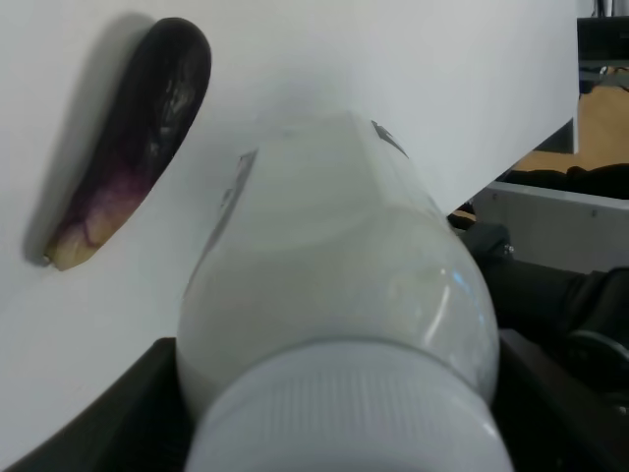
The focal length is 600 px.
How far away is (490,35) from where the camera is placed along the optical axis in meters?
0.579

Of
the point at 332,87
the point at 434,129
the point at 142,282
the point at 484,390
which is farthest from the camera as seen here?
the point at 434,129

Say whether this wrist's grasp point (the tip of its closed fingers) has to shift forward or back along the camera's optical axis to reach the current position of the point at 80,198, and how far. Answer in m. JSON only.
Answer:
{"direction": "forward", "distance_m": 0.210}

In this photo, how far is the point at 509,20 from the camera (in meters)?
0.595

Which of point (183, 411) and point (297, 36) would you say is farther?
point (297, 36)

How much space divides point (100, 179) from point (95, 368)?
125mm

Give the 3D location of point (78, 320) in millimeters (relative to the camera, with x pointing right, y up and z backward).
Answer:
(-143, -50, -362)

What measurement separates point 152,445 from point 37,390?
0.308 metres

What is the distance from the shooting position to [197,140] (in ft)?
1.272

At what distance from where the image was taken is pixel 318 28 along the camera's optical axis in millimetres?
434

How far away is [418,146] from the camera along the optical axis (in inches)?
21.29

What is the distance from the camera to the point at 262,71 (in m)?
0.410

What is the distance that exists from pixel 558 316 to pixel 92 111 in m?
0.341

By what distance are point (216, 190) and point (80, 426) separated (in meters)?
0.336

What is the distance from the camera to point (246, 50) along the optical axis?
39.8 centimetres

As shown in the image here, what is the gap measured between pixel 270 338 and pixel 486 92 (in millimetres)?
561

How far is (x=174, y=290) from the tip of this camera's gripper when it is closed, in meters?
0.299

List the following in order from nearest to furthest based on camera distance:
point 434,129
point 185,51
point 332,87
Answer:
point 185,51, point 332,87, point 434,129

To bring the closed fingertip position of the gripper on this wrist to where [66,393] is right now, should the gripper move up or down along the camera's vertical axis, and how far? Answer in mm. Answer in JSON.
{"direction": "down", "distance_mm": 67}

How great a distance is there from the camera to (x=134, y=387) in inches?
3.47

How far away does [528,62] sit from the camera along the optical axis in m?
0.635

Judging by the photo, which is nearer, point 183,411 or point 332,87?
point 183,411

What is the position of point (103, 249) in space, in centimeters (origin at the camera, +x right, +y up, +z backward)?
(-12.8, -0.7, -36.3)

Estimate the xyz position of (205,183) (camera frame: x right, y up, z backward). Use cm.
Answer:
(-7.4, 3.6, -40.0)

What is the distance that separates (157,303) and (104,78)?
0.475 feet

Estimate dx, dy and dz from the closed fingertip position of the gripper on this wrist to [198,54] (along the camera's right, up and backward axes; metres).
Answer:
(-0.069, 0.128, -0.209)

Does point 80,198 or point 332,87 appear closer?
point 80,198
